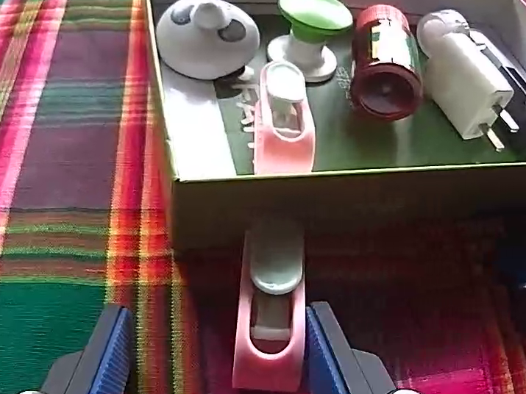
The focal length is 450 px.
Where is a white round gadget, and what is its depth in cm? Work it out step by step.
Pixel: (207, 40)
Edges: (155, 30), (259, 47)
Apparent size = √((259 - 155)² + (47 - 30)²) = 105 px
Actual size ≈ 4.6 cm
Depth = focal length × actual size / apparent size = 450 × 4.6 / 105 = 19.7 cm
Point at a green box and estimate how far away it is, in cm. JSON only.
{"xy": [399, 176], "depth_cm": 12.7}
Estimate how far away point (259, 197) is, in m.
0.12
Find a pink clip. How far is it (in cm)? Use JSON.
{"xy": [285, 121], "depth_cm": 15.2}
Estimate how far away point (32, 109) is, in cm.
17.4
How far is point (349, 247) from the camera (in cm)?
15.3
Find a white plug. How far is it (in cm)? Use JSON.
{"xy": [468, 81], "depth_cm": 17.4}
